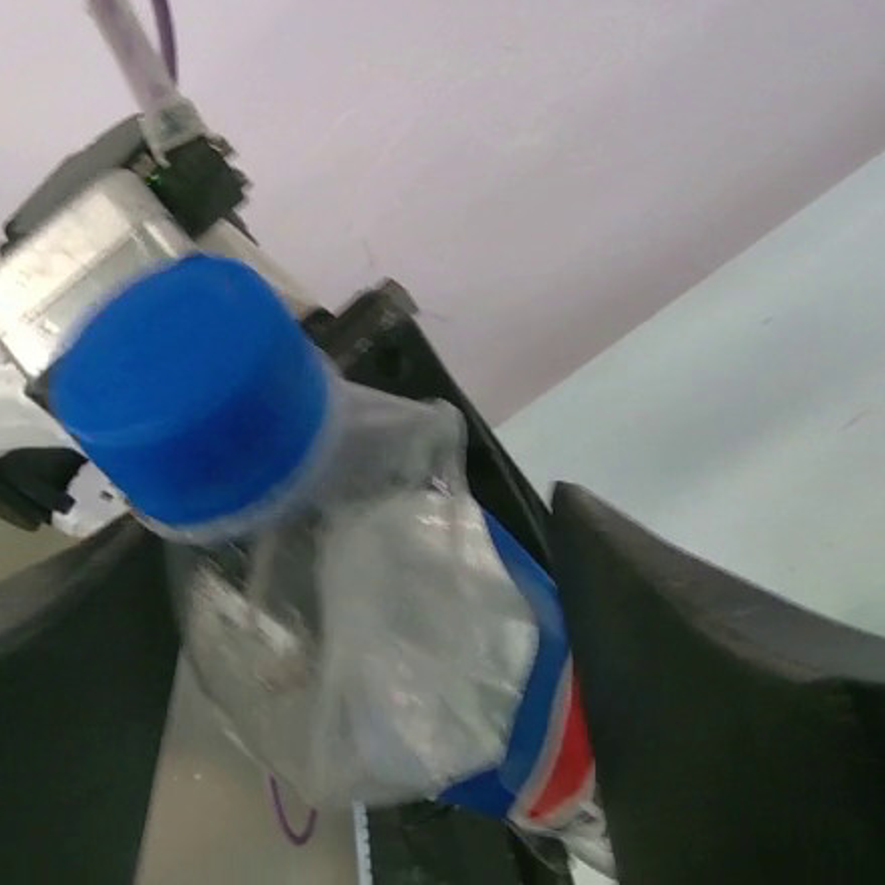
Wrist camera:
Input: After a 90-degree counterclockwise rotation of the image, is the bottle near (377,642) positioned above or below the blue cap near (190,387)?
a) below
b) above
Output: b
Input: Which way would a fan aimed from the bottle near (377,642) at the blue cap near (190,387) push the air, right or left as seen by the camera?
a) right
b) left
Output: b
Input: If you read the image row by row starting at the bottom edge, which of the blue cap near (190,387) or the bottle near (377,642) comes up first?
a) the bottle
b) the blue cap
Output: a
